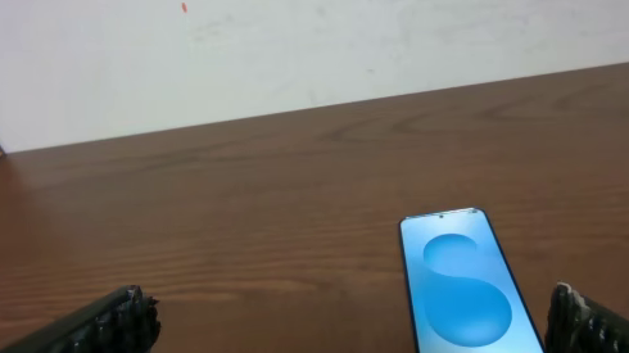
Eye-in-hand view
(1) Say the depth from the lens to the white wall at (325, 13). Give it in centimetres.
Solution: 54.5 centimetres
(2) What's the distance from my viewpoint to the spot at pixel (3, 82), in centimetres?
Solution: 62.5 centimetres
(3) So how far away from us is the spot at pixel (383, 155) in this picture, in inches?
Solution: 18.3 inches
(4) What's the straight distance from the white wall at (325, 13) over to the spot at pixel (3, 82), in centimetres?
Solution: 46.6 centimetres
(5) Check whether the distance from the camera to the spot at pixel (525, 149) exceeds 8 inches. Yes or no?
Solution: yes
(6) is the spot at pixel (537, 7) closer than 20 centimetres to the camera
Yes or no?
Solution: no
